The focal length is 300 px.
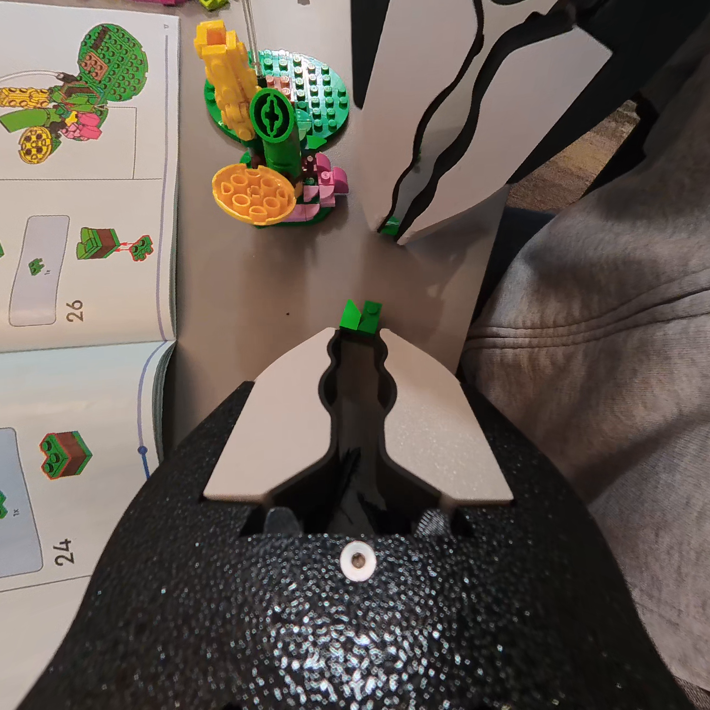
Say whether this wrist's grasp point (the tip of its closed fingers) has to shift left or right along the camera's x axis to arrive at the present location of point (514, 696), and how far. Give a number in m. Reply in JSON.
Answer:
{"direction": "right", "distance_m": 0.019}

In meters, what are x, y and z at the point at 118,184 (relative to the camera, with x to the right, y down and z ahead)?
(-0.117, -0.085, 0.148)

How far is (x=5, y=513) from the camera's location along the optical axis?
0.350 feet

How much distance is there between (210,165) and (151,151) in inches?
1.18

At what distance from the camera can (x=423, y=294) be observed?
159 millimetres

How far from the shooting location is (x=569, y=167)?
1.143m

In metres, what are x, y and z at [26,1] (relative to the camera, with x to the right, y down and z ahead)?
(-0.181, -0.195, 0.164)

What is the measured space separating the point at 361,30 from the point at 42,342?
168 millimetres

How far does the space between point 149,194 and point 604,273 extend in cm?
23.0

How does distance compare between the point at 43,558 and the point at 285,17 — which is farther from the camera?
the point at 285,17

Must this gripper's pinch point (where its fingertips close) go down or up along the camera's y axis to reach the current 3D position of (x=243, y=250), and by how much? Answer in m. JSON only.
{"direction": "up", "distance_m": 0.043}

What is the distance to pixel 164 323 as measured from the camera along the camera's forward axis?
0.134 m

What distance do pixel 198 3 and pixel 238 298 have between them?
7.56 inches

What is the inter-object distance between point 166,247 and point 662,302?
0.212m

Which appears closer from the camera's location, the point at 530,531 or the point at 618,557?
the point at 530,531

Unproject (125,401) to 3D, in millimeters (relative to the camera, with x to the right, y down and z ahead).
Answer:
(-86, 17, 111)

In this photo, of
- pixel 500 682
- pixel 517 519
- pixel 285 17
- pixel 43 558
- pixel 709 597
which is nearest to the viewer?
pixel 500 682

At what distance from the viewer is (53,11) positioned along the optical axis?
0.165m

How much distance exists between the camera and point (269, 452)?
7.2 cm

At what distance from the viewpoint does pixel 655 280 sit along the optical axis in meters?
0.122

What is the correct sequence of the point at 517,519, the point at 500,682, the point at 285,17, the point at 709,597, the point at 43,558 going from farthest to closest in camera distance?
the point at 285,17, the point at 43,558, the point at 709,597, the point at 517,519, the point at 500,682

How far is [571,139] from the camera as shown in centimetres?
10.1

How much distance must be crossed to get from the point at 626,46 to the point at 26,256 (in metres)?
0.231

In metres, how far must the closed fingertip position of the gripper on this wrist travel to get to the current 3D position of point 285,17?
0.210

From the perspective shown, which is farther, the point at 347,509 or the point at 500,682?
the point at 347,509

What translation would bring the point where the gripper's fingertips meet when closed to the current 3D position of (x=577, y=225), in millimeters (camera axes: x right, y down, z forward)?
(139, -71, 43)

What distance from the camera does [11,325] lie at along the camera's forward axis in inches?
4.93
